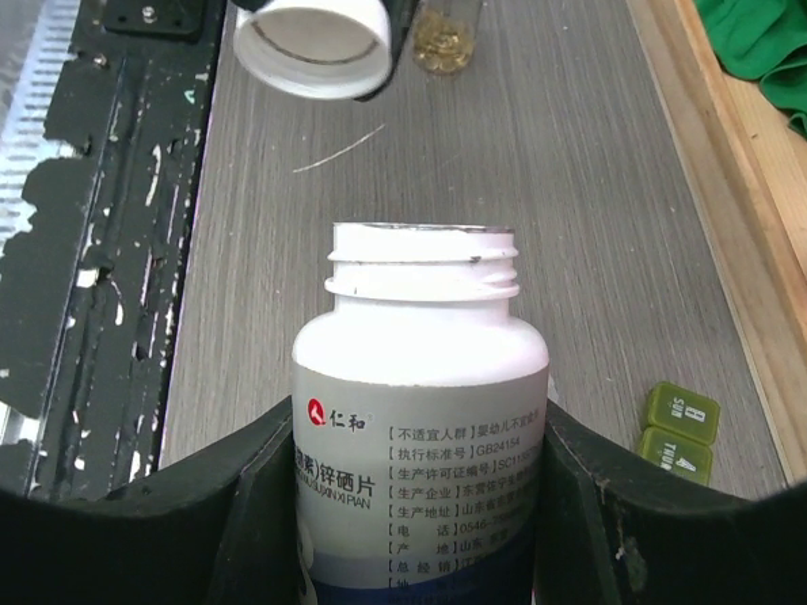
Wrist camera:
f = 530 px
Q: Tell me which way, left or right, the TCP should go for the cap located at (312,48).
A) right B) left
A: B)
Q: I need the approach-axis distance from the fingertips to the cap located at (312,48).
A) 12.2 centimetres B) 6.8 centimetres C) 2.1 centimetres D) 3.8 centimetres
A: B)
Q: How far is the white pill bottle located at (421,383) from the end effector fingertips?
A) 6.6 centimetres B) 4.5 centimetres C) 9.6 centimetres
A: A)
